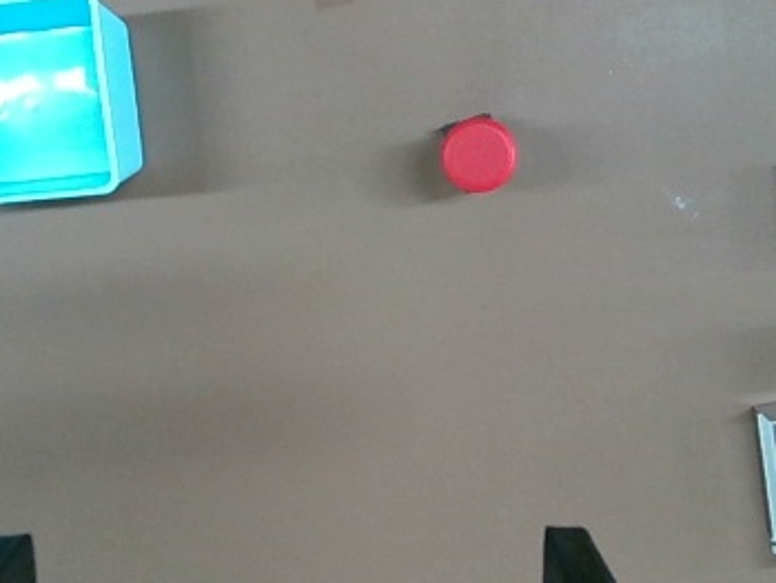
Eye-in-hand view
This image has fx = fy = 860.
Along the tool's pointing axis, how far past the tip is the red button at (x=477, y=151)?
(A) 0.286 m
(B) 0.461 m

A

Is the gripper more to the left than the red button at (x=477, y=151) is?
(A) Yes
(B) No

A

